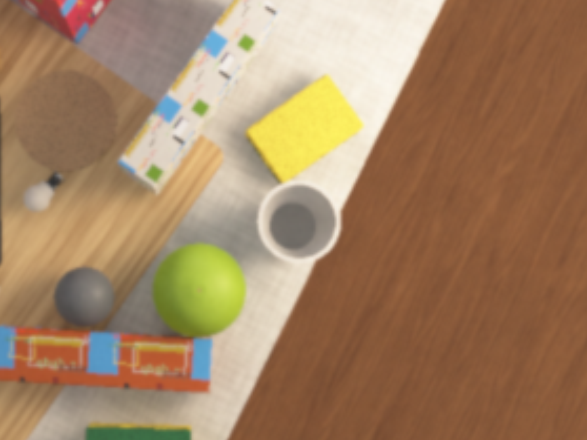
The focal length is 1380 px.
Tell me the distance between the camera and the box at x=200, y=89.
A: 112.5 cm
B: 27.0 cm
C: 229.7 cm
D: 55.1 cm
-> A
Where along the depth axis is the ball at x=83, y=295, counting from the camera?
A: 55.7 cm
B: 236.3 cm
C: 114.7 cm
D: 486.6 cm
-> C
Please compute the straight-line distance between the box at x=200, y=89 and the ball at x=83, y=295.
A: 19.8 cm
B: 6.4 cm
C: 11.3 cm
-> A
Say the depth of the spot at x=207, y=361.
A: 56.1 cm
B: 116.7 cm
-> B
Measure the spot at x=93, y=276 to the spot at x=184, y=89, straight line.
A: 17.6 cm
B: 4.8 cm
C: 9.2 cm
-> A
